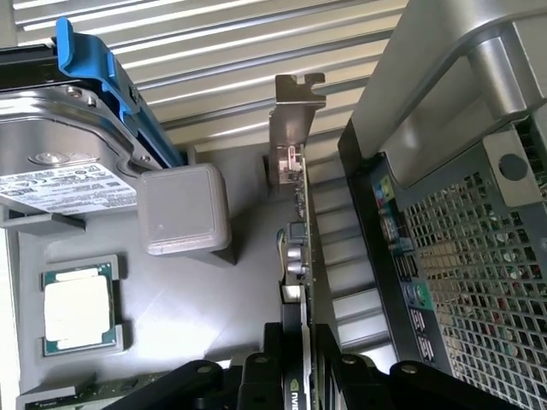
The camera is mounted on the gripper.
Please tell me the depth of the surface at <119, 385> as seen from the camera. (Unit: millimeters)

about 218 mm

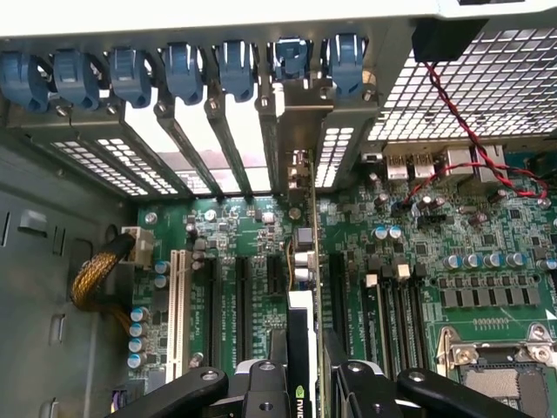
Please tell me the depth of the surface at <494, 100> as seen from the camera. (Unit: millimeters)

about 169 mm

